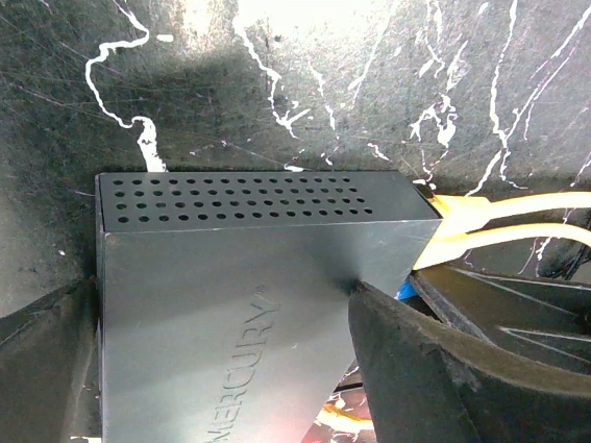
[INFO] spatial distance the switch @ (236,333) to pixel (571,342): 122 millimetres
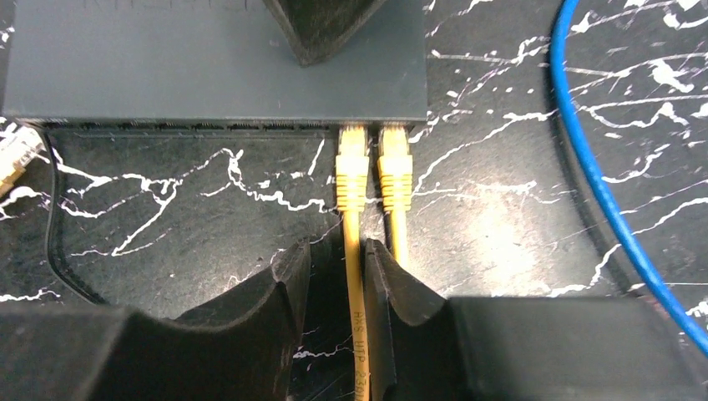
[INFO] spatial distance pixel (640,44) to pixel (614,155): 60 millimetres
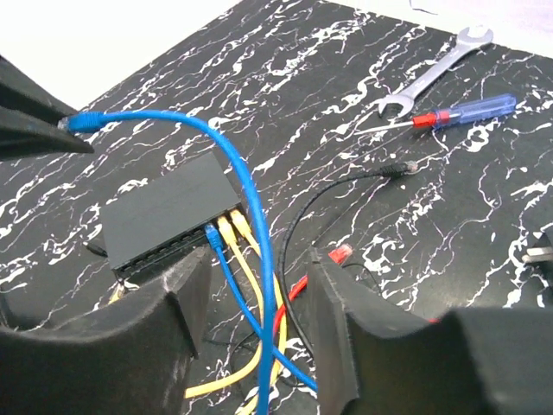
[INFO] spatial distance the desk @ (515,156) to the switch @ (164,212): 398 millimetres
